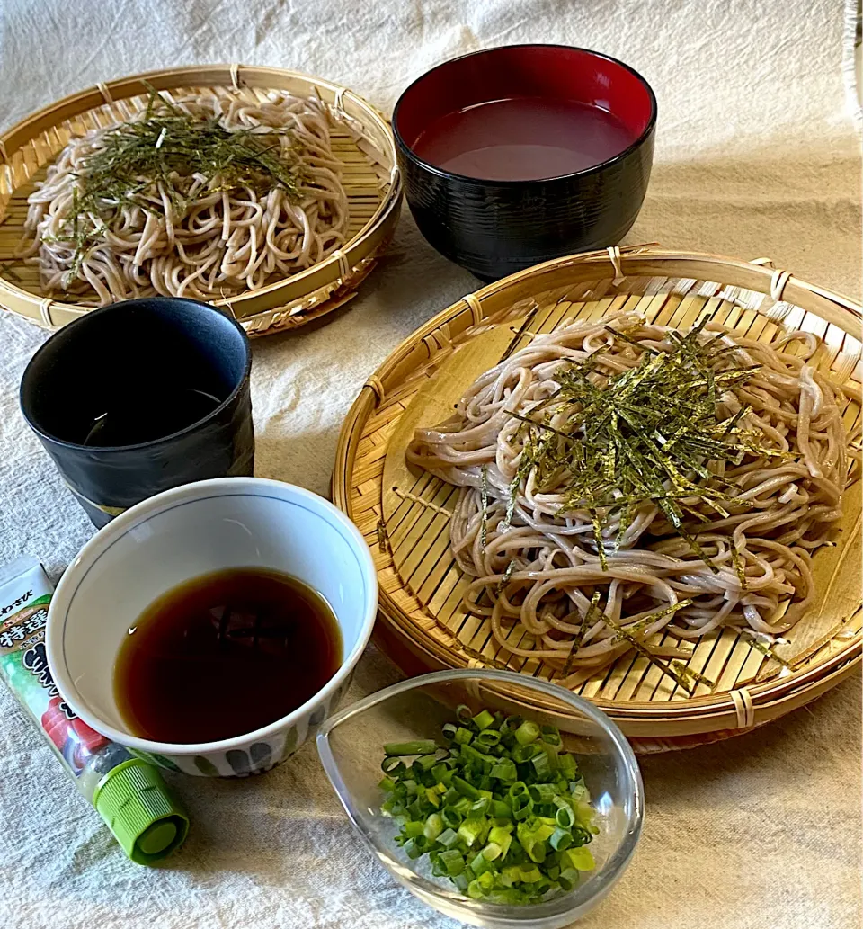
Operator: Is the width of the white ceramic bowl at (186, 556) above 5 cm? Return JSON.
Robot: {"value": true}
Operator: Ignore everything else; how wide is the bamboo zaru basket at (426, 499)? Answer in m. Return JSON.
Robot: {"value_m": 0.221}
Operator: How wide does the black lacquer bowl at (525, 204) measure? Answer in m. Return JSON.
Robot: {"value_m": 0.117}
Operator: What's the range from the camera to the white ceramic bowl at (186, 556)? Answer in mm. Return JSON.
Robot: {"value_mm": 533}
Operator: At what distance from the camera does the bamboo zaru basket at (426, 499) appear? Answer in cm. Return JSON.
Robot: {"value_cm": 59.9}
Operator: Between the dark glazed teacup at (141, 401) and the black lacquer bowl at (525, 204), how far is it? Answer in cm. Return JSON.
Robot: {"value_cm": 18.5}
